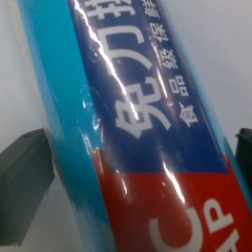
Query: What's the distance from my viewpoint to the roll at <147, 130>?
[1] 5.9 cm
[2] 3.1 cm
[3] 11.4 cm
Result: [1] 5.9 cm
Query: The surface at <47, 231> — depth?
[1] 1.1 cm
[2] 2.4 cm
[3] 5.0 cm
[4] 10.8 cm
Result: [4] 10.8 cm
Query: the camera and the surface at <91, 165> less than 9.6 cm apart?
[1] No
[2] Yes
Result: [2] Yes
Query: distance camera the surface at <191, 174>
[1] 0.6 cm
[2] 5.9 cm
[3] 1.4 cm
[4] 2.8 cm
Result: [2] 5.9 cm
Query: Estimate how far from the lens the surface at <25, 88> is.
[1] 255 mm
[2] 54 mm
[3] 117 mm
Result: [3] 117 mm
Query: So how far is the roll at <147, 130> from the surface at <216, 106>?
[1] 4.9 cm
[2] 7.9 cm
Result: [2] 7.9 cm
